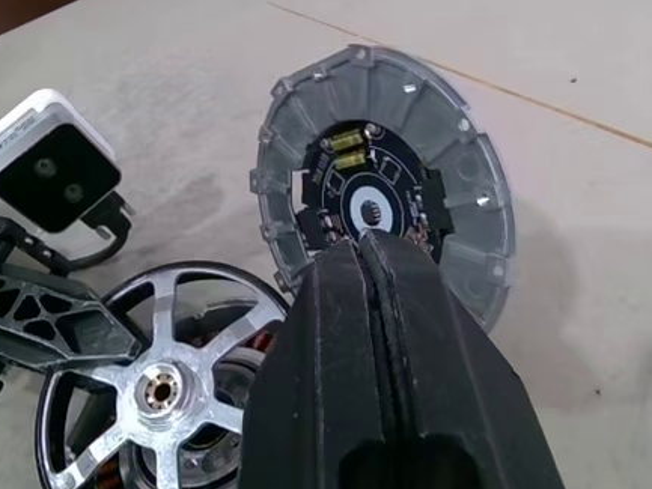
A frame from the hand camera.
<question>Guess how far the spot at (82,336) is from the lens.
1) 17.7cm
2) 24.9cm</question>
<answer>1</answer>
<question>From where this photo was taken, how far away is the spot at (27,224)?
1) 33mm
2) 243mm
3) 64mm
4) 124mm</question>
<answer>2</answer>
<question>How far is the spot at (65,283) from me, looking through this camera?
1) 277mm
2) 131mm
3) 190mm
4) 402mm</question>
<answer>3</answer>
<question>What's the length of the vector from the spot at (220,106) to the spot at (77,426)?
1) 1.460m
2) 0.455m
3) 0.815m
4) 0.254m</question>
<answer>4</answer>
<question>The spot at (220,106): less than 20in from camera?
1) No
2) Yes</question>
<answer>2</answer>
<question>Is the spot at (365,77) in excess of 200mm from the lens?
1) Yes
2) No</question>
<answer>2</answer>
